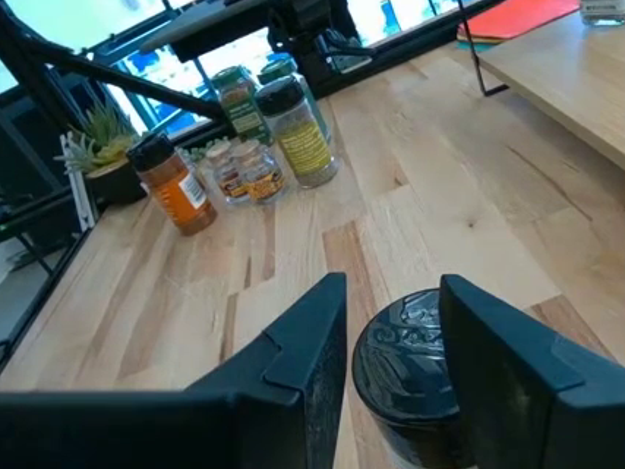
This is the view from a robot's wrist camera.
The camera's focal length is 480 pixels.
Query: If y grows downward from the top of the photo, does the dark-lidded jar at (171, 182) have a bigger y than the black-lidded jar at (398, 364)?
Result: no
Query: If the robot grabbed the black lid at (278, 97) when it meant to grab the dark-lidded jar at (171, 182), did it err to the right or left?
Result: right
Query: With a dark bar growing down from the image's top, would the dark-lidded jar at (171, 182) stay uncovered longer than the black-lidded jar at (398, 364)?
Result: no
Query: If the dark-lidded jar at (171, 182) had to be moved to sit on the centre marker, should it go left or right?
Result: right
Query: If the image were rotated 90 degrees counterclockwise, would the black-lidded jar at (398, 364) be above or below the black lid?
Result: above
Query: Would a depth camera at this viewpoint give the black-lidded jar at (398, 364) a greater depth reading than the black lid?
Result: no
